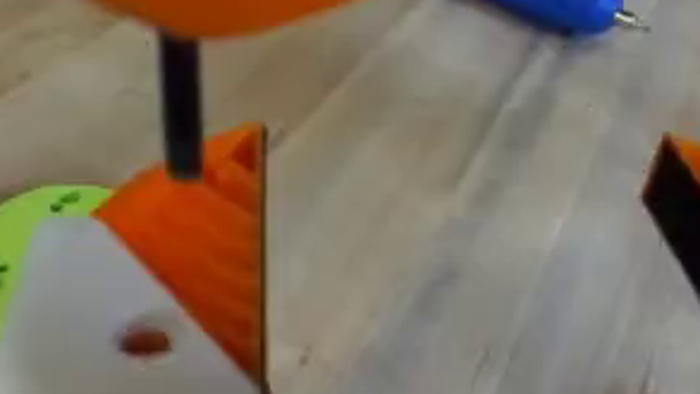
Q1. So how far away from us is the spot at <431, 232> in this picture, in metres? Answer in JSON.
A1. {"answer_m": 0.434}

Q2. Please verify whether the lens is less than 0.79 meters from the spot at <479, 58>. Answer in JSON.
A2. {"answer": true}

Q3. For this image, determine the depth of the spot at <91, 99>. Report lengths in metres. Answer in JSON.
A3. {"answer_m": 0.460}

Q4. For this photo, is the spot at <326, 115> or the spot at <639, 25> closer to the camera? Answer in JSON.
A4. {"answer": "spot at <326, 115>"}

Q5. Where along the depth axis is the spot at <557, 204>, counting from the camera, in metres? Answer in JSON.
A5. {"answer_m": 0.472}

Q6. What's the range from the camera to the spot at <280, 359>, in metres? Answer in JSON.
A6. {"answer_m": 0.357}

